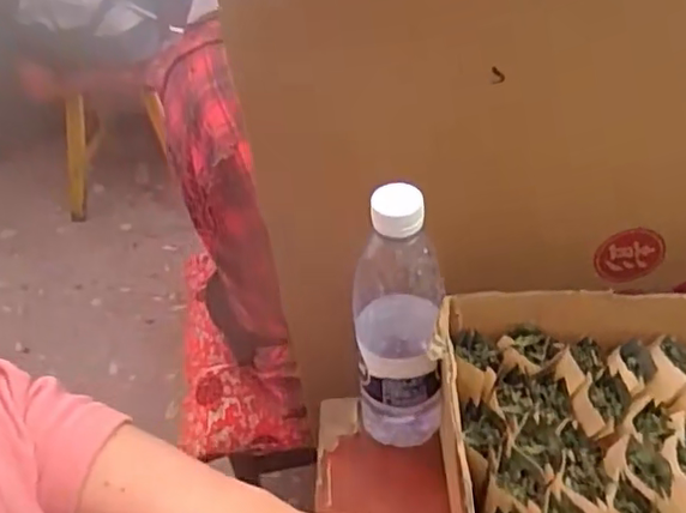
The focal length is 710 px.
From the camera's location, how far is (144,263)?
7.052 feet

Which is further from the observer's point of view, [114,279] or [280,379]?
[114,279]

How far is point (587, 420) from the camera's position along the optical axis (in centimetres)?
45.6

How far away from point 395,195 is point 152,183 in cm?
211.3

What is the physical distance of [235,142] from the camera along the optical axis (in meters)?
0.747

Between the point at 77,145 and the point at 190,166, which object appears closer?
the point at 190,166

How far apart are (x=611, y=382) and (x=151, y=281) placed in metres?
1.810

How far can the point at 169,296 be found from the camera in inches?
77.59

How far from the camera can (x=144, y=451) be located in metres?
0.373

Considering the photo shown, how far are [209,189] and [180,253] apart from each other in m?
1.379

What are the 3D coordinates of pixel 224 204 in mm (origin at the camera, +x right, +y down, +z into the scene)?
(-133, -59, 799)

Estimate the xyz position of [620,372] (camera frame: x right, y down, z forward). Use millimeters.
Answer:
(182, 76, 465)

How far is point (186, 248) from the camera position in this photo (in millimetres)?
2147

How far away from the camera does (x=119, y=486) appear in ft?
1.150

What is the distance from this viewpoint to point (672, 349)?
0.495 m

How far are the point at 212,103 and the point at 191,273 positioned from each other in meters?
0.718

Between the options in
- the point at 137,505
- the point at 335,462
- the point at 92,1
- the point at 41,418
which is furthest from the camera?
the point at 92,1

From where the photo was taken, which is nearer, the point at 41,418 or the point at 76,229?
the point at 41,418

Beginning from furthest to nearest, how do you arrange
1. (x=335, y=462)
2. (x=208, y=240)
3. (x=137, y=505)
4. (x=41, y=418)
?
(x=208, y=240) > (x=335, y=462) > (x=41, y=418) > (x=137, y=505)

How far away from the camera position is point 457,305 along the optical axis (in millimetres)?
473

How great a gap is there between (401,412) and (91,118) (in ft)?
7.764

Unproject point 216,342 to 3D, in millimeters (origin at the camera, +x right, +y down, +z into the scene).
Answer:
(-223, 151, 1252)

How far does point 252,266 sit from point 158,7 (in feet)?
4.433
